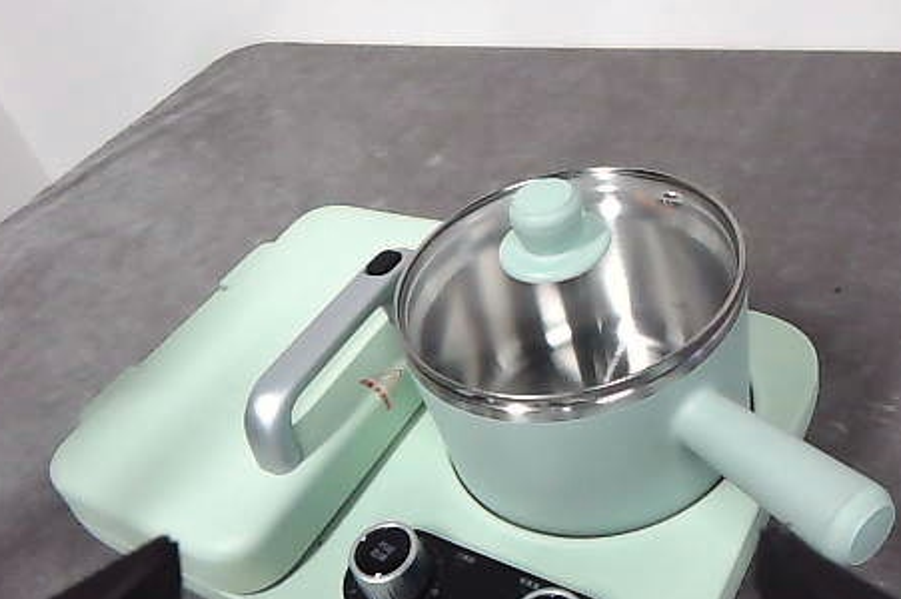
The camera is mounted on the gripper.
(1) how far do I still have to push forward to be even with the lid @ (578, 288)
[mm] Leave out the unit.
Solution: 268
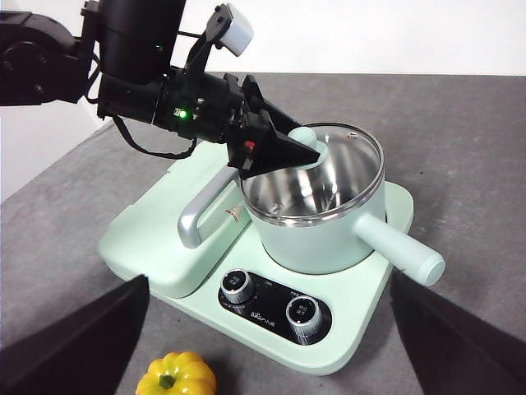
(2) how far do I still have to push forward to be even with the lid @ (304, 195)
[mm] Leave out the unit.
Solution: 295
